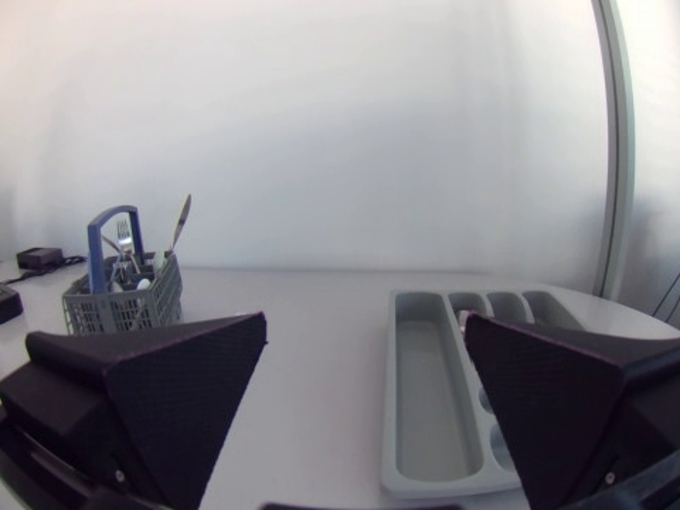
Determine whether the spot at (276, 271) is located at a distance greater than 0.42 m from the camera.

yes

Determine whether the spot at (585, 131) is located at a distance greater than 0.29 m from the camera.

yes

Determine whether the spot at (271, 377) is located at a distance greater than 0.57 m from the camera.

no

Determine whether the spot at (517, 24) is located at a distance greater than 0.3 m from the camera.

yes

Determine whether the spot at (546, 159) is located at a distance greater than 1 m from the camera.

no

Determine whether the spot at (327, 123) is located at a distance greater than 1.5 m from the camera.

no

